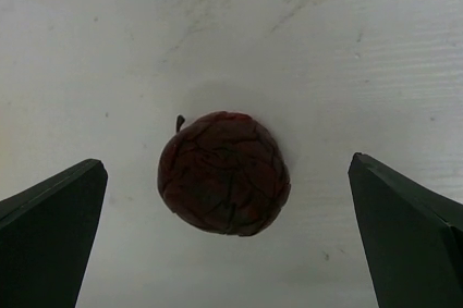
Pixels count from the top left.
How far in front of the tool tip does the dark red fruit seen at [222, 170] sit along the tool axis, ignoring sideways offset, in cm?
The dark red fruit seen at [222, 170] is 3.1 centimeters ahead.
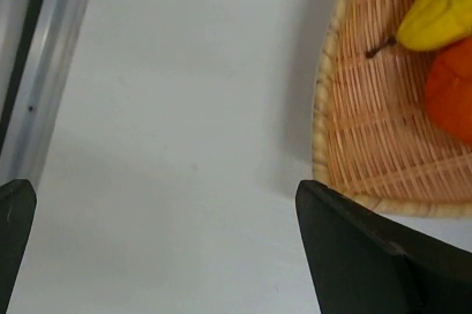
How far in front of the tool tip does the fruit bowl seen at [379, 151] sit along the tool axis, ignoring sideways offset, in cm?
The fruit bowl seen at [379, 151] is 8.9 centimeters ahead.
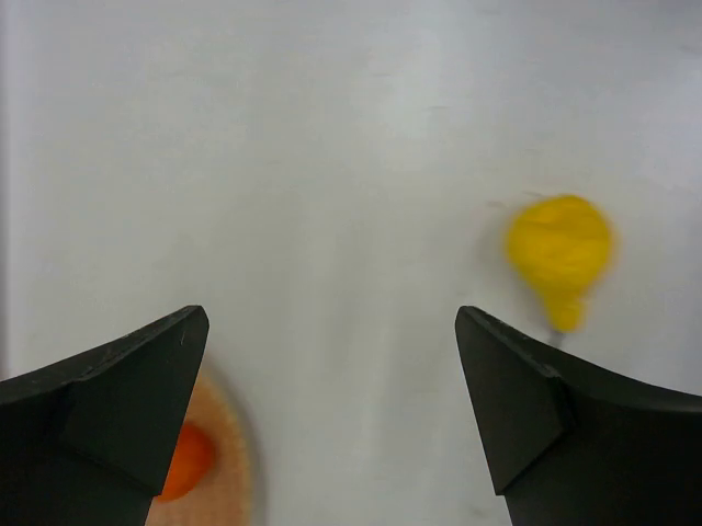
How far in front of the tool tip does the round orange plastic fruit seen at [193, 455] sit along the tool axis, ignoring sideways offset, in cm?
The round orange plastic fruit seen at [193, 455] is 2.8 centimeters ahead.
